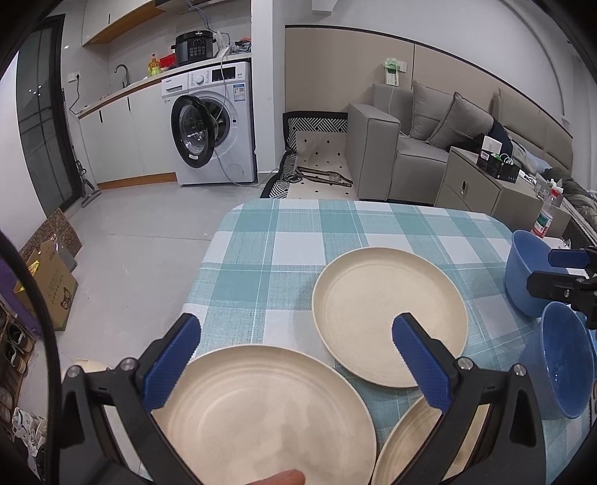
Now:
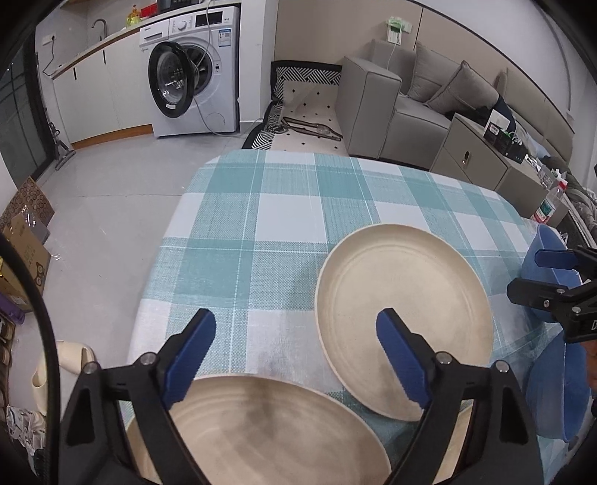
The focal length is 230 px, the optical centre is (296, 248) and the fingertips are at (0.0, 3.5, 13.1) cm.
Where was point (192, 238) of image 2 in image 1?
[224, 263]
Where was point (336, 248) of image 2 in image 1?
[329, 265]
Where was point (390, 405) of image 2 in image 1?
[377, 374]
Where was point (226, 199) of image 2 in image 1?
[250, 236]
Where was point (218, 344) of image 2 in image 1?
[243, 333]
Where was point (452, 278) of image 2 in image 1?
[430, 286]
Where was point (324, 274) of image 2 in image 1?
[320, 283]
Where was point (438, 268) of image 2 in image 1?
[417, 279]
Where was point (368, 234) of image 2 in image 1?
[356, 255]
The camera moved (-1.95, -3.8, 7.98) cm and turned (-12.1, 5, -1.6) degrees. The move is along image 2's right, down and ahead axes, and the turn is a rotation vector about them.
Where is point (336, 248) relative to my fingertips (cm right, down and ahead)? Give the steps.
Same point in image 1: (329, 265)
Lens distortion: small
With the camera's turn undone = (329, 265) rotated by (12.1, -5, 1.6) degrees = (309, 217)
Shift in y = 217 − 248 = -31 px
Pixels from centre = 217 − 248 = -31 px
Depth = (focal length × move down − pixels from centre × move ahead) / shift = (230 × (-3.8) − (-31) × 7.98) / (-31) = (-874 − (-247.38)) / (-31) = -626.62 / (-31) = 20.2 cm
Right of the camera = (x − centre x) × depth / focal length = (336 − 296) × 20.2 / 230 = 3.5 cm
Down from the camera = (y − centre y) × depth / focal length = (248 − 248) × 20.2 / 230 = 0.0 cm
Offset = (right, down, depth) − fingertips = (3.5, 0.0, 20.2) − (0.0, 3.5, 13.1) = (3.5, -3.5, 7.1) cm
Between the fingers? no
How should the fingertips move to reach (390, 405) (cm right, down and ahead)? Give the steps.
Same point in image 1: (377, 374)
Lens distortion: too large to triangulate
Estimated depth ≈ 13.9 cm
Right of the camera ≈ 7.4 cm
Down from the camera ≈ 12.5 cm
Offset = (right, down, depth) − fingertips = (7.4, 12.5, 13.9) − (0.0, 3.5, 13.1) = (7.4, 9.0, 0.8) cm
Between the fingers? no
